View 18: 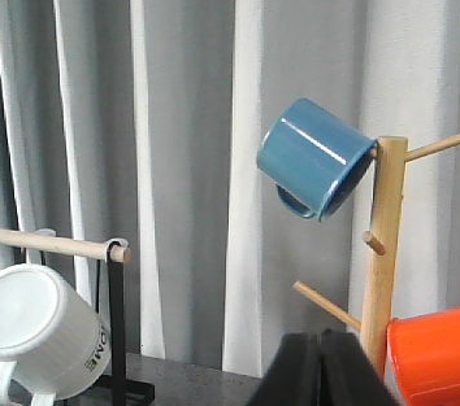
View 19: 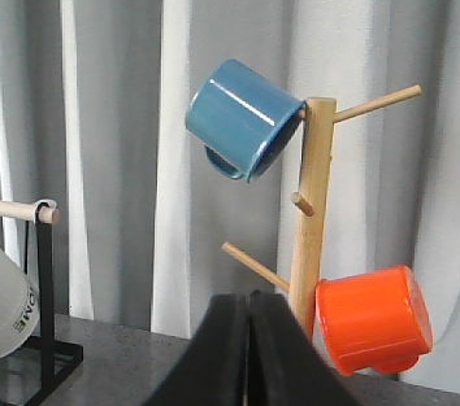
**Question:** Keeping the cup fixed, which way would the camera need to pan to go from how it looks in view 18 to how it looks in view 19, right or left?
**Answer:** Right

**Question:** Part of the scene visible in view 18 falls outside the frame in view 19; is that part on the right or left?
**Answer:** Left

